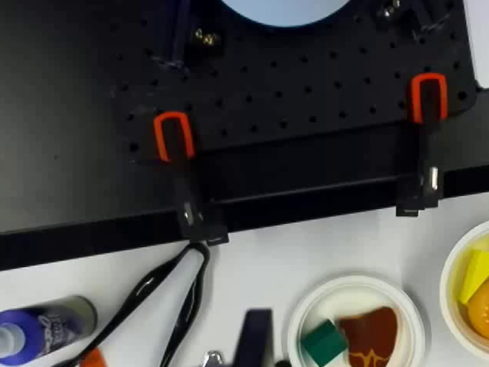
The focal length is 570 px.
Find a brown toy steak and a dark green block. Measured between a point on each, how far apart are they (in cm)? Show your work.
Brown toy steak: at (372, 343), depth ≈ 63.6 cm
Dark green block: at (324, 343), depth ≈ 61.6 cm
Offset across the image ≈ 5.4 cm
Depth offset = 63.6 − 61.6 = 2.0 cm
Total distance = √(offset across the image² + depth offset²) = √(5.4² + 2.0²) = 5.8 cm
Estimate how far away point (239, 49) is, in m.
0.505
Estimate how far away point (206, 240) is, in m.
0.532
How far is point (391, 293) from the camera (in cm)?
62.8
